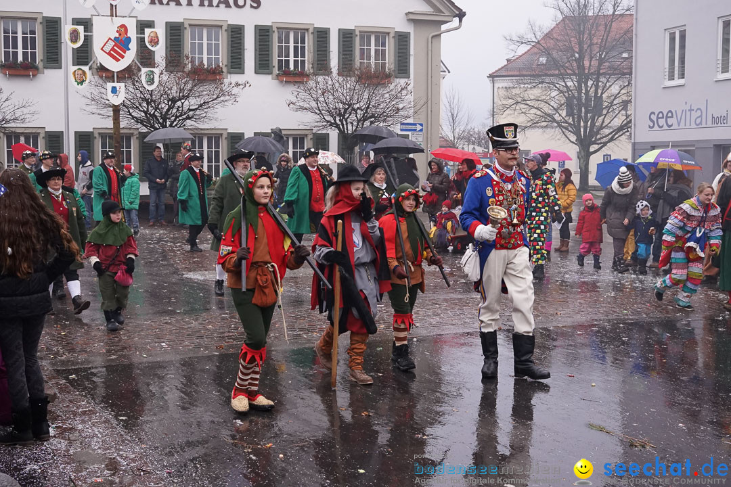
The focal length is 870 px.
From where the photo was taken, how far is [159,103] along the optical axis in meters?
25.6

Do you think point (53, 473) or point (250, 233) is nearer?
point (53, 473)

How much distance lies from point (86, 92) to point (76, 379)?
870 inches

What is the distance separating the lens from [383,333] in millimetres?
9078

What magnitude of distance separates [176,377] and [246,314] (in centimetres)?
133

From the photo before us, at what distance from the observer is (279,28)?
28.9 metres

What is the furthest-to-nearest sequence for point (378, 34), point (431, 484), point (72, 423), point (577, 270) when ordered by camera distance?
point (378, 34)
point (577, 270)
point (72, 423)
point (431, 484)

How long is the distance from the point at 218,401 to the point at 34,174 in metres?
5.52

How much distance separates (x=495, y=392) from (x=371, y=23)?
24367mm

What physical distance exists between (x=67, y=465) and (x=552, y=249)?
552 inches

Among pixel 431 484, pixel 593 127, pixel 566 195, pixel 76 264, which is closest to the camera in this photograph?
pixel 431 484

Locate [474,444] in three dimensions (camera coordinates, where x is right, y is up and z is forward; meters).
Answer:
(0.70, -1.30, 5.59)

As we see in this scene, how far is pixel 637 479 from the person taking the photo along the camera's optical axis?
498 centimetres

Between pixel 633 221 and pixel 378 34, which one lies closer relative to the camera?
pixel 633 221

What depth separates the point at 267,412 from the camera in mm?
6238

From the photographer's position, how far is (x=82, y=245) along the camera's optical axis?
10.6m

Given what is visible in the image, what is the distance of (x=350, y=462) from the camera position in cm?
522

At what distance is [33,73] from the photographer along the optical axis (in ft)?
87.9

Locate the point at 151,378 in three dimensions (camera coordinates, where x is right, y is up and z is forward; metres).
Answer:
(-1.77, -1.11, 7.15)

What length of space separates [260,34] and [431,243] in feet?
74.0

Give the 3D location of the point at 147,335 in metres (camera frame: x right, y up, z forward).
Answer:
(-2.25, -0.95, 8.94)

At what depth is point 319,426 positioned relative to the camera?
19.4 ft

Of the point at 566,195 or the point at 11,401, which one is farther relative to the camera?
the point at 566,195
